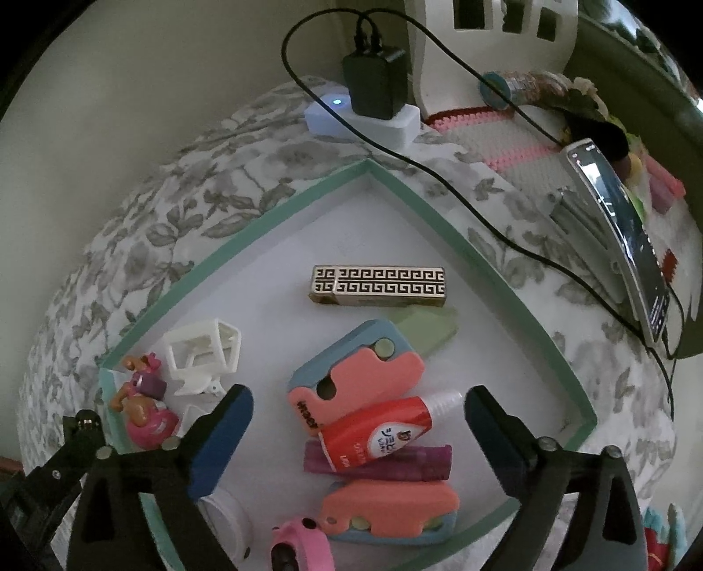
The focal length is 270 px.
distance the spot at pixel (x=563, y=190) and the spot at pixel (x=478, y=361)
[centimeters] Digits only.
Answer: 17.2
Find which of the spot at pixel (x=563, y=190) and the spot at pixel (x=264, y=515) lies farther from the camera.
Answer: spot at pixel (x=563, y=190)
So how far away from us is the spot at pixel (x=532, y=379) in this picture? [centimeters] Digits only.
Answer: 13.6
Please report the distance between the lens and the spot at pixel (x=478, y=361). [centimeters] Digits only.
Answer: 14.7
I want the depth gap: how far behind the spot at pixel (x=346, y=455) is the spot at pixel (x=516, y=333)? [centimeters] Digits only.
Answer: 3.2
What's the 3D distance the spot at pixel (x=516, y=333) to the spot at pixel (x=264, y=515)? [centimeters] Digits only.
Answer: 19.9
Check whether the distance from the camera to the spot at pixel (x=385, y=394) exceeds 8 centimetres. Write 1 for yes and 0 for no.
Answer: 1
